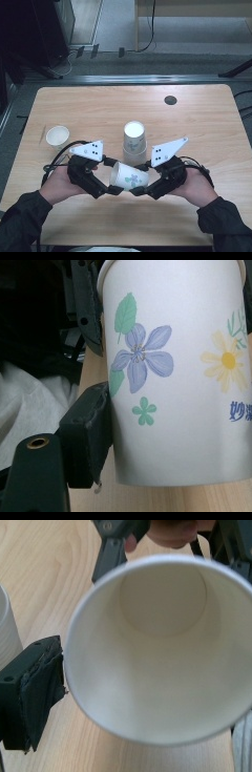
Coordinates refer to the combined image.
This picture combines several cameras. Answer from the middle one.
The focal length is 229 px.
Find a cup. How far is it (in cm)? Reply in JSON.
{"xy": [181, 380], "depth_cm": 6.9}
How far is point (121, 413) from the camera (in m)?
0.077
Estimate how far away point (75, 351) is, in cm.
36.3
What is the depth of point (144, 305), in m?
0.073
